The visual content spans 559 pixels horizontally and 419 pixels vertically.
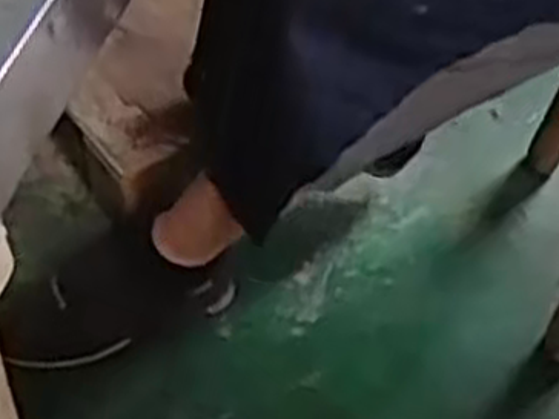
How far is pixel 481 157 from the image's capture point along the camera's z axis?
1.49 metres

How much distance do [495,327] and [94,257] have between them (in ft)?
1.43

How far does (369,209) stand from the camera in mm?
1415

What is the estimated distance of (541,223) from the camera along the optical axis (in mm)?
1374

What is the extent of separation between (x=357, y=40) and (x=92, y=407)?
522mm

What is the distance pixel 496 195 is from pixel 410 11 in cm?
51.5

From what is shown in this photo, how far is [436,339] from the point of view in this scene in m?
1.29

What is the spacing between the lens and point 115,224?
1361 mm

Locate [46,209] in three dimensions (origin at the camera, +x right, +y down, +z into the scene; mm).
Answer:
(-278, 0, 1426)

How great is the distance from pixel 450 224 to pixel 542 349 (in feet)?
0.63

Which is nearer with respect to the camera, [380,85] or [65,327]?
[380,85]

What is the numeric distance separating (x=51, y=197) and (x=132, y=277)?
207 mm

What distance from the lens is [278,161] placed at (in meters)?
1.04

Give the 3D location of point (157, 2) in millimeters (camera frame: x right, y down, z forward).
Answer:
(-160, -272, 1560)

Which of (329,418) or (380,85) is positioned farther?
(329,418)

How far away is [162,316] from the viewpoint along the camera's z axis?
1.29 metres

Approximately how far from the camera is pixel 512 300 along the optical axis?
1317 millimetres

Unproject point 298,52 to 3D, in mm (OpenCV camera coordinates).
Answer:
(16, -128, 976)

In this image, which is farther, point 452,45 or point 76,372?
point 76,372

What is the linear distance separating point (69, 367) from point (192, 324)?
137mm

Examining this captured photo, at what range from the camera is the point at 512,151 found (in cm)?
148.7
